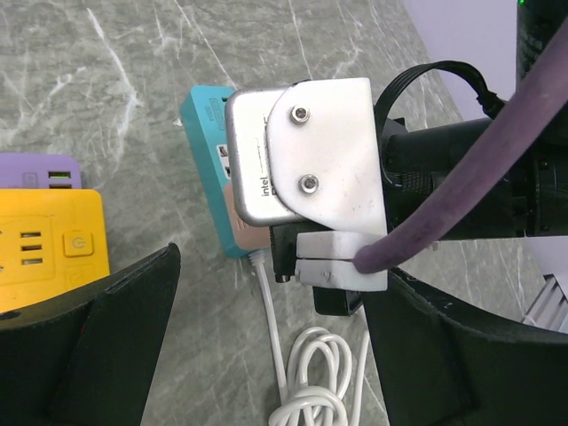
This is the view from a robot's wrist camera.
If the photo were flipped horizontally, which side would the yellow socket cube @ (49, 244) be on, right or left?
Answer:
Right.
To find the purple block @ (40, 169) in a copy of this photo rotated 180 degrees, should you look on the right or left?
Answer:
Right.
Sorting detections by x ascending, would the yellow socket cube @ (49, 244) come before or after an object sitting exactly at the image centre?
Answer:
Before.
